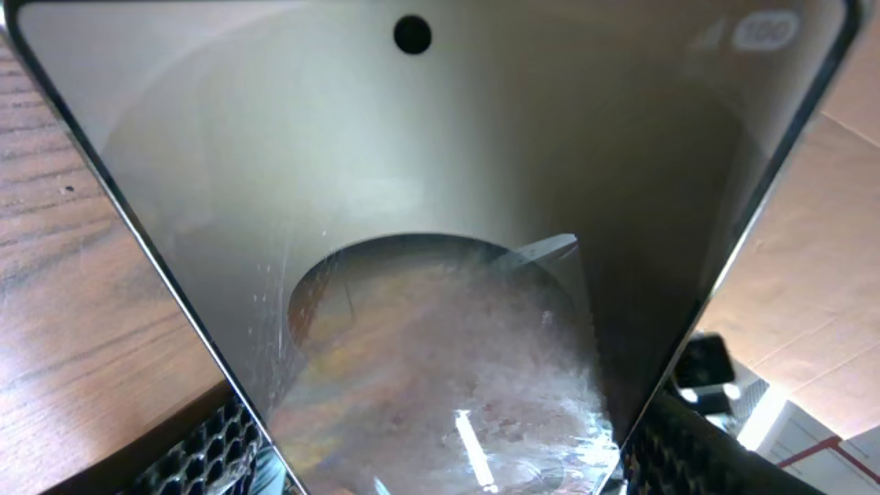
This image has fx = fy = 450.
Question: Compute the distance between the fingertips and the phone located at (437, 187). I need it in meters. Answer in a sentence.
Answer: The phone located at (437, 187) sits 0.055 meters from the gripper's fingertips.

